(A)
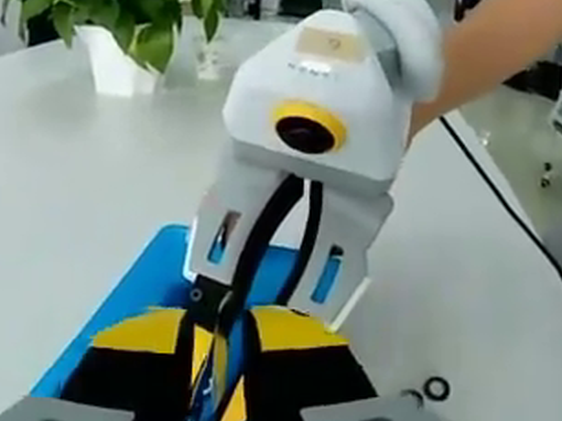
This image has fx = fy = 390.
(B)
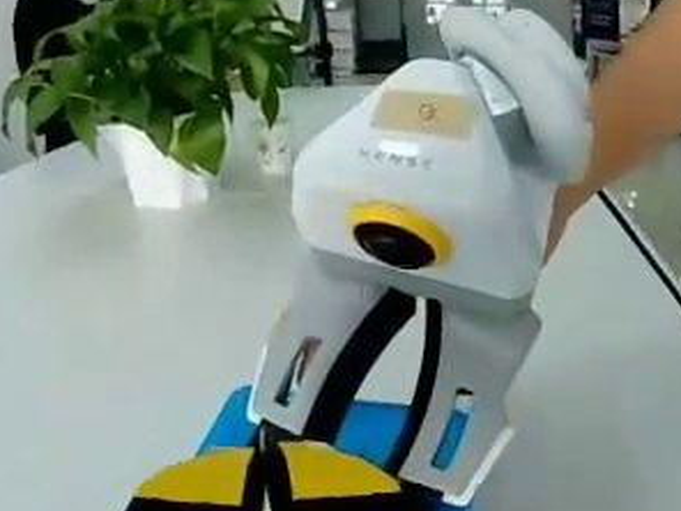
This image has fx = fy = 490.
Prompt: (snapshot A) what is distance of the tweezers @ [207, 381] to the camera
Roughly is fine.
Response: 16 centimetres.

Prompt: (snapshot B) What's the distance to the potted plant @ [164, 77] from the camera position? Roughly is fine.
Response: 51 centimetres.

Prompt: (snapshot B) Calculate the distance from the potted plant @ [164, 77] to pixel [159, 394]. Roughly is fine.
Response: 37 centimetres.

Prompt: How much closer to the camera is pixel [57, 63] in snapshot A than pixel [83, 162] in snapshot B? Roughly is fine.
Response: 14 centimetres.

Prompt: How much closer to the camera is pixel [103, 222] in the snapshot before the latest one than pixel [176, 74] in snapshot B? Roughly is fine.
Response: 19 centimetres.

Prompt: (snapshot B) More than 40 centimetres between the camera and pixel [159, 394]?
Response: No.

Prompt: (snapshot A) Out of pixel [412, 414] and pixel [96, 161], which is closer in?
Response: Pixel [412, 414].

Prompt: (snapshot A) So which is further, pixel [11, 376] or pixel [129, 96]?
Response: Pixel [129, 96].

